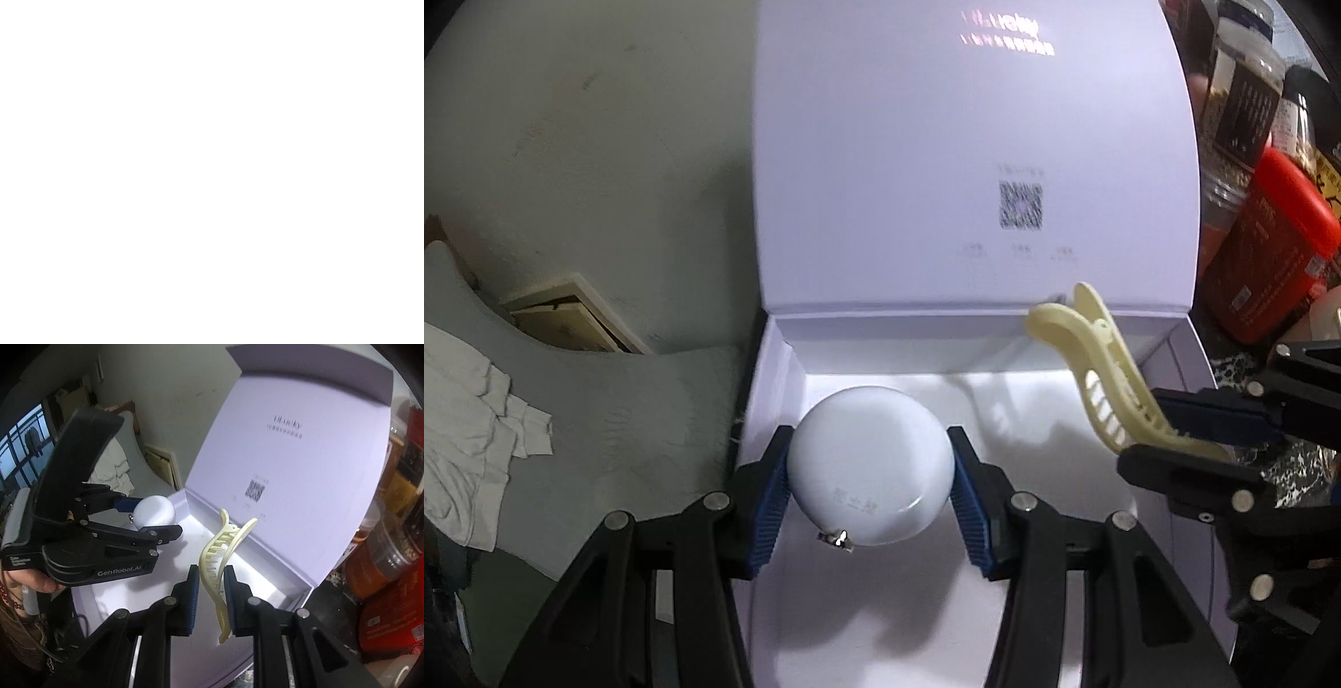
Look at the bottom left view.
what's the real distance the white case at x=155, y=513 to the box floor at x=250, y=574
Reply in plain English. The direct distance between the white case at x=155, y=513 and the box floor at x=250, y=574 works out to 139 mm.
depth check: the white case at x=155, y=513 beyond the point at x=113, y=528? Yes.
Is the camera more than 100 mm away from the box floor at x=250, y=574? Yes.
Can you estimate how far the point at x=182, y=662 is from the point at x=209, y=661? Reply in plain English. The distance from the point at x=209, y=661 to the point at x=182, y=662 is 31 mm.
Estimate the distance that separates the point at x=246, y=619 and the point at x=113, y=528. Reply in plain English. A straight line from the point at x=246, y=619 to the point at x=113, y=528 would be 112 mm long.
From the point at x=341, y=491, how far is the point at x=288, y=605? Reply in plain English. Between the point at x=341, y=491 and the point at x=288, y=605, the distance is 139 mm.
